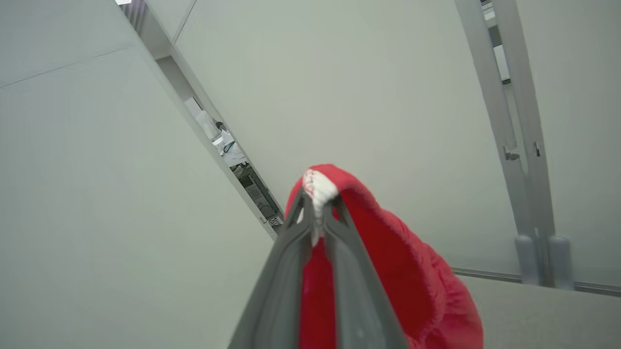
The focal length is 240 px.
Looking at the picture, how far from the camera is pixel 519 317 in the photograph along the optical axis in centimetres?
37.4

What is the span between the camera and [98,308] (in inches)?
25.56

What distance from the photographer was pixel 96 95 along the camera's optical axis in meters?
0.644

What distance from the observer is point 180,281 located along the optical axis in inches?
31.99

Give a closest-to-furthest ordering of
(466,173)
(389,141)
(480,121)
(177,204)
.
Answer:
(480,121), (466,173), (389,141), (177,204)

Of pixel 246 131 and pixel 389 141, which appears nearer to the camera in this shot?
pixel 389 141

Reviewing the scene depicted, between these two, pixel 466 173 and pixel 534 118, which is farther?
pixel 466 173

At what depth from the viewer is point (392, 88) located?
1.907ft

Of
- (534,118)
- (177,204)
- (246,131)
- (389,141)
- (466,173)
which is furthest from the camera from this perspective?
(246,131)

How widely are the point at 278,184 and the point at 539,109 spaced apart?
35.38 inches

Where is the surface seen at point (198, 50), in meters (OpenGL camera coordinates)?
(-0.449, 0.502, -0.954)

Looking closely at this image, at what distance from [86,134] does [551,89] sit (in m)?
1.065

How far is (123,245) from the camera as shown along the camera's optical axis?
0.732 m

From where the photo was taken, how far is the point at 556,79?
1.301 feet

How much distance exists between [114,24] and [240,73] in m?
0.385

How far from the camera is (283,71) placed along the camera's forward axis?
0.755 metres

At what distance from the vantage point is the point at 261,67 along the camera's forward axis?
0.800 meters

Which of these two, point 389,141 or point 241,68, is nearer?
point 389,141

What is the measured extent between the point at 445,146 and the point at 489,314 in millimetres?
358

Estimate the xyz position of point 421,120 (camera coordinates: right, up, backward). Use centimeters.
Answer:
(27.5, 13.0, -57.8)

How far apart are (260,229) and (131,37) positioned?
0.800 metres

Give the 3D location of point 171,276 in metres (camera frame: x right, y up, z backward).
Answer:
(-0.467, -0.349, -0.799)

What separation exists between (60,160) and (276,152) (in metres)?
0.646
